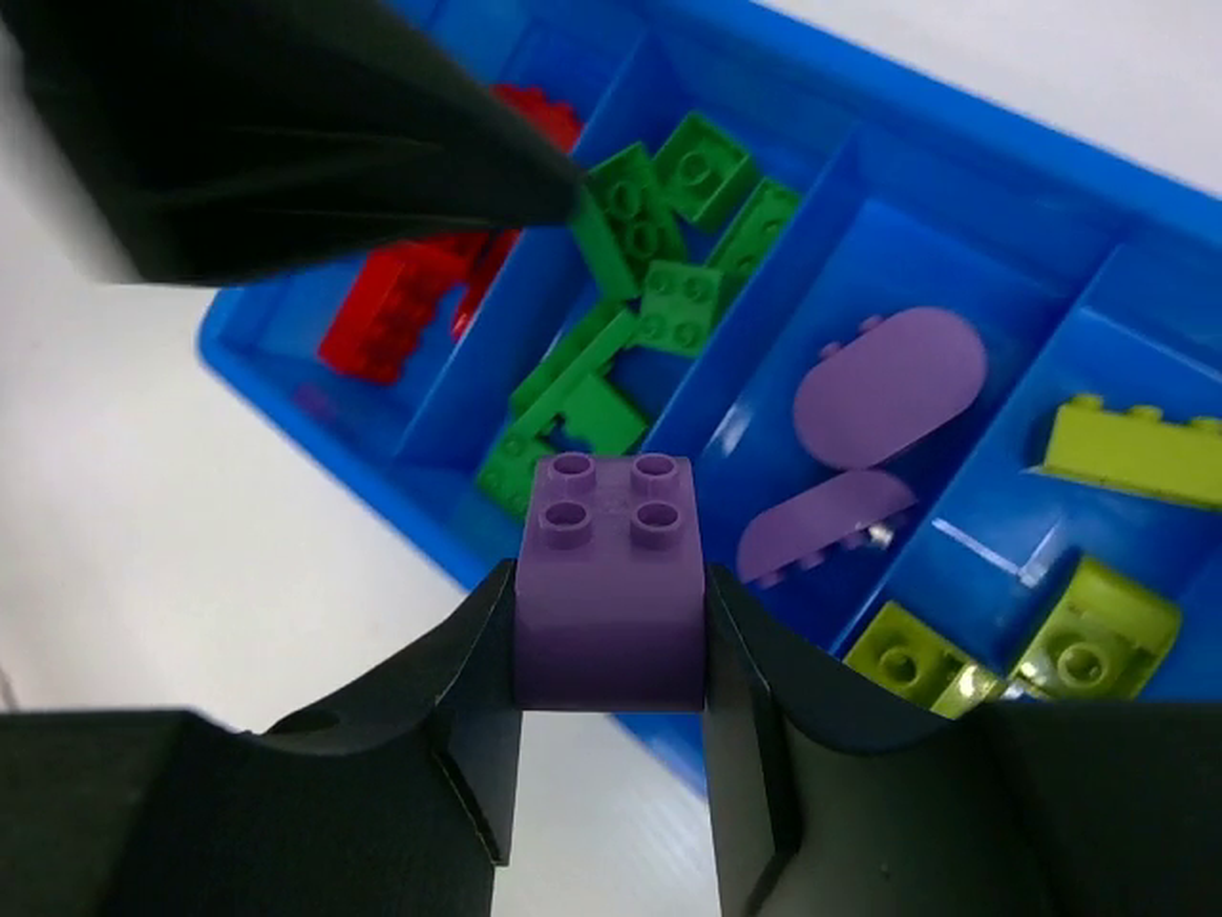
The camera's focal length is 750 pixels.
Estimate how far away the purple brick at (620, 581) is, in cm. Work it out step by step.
True span ≈ 3.1 cm
Endpoints: (516, 581), (703, 581)
Apparent span = 703 - 516 = 187 px
Distance = focal length × true span / apparent span = 750 × 3.1 / 187 = 12.4 cm
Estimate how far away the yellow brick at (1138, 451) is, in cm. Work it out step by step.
True span ≈ 2.7 cm
Endpoints: (1130, 492), (1148, 406)
Apparent span = √((1148 - 1130)² + (492 - 406)²) = 88 px
Distance = focal length × true span / apparent span = 750 × 2.7 / 88 = 23.0 cm
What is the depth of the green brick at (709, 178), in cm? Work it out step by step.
True span ≈ 3.6 cm
Endpoints: (665, 145), (740, 202)
Apparent span = √((740 - 665)² + (202 - 145)²) = 94 px
Distance = focal length × true span / apparent span = 750 × 3.6 / 94 = 28.7 cm
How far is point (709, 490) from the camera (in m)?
0.295
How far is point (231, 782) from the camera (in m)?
0.040
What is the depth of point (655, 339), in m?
0.276
